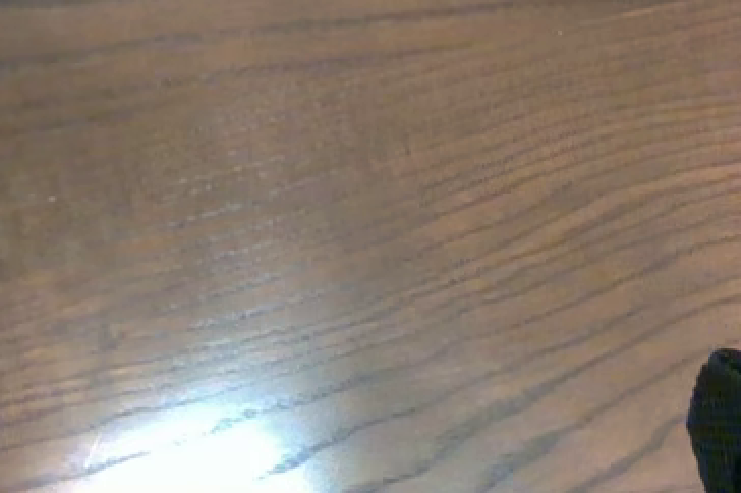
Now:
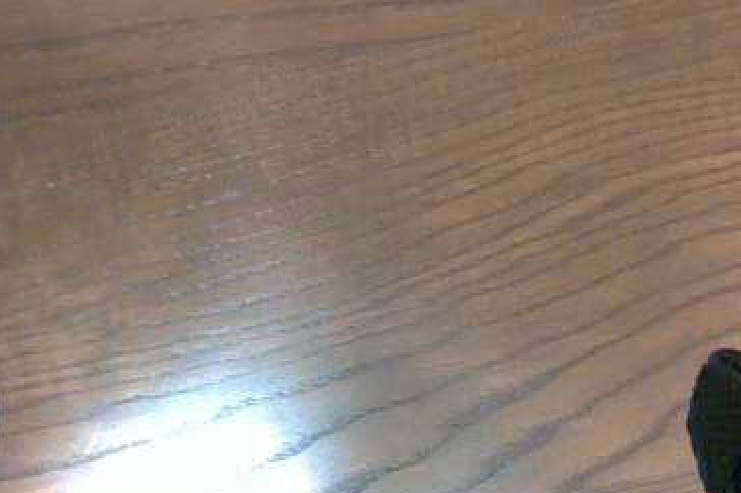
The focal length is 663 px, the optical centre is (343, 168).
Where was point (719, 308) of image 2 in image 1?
[718, 319]
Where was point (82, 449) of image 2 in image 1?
[82, 461]
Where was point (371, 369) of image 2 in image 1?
[371, 381]
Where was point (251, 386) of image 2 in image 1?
[250, 397]
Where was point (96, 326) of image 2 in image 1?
[97, 338]
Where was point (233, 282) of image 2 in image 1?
[233, 293]
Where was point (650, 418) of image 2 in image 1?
[649, 429]
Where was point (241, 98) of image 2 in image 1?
[241, 111]
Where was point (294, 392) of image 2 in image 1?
[293, 403]
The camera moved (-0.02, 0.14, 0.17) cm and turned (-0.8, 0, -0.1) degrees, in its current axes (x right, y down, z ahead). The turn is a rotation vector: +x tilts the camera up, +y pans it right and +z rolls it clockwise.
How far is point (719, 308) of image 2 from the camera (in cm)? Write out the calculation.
In image 1: (718, 319)
Lens distortion: small
Corrected for the turn = (718, 319) rotated by (0.8, 0, 0.1) degrees = (717, 310)
Shift in x = 717 - 719 = -2 px, too small to triangulate
Depth by eye ≈ 26.4 cm
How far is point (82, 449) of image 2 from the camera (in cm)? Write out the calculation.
In image 1: (82, 461)
Lens distortion: small
Corrected for the turn = (82, 461) rotated by (0.8, 0, 0.1) degrees = (83, 450)
Shift in x = 83 - 82 = 1 px, too small to triangulate
Depth by eye ≈ 27.4 cm
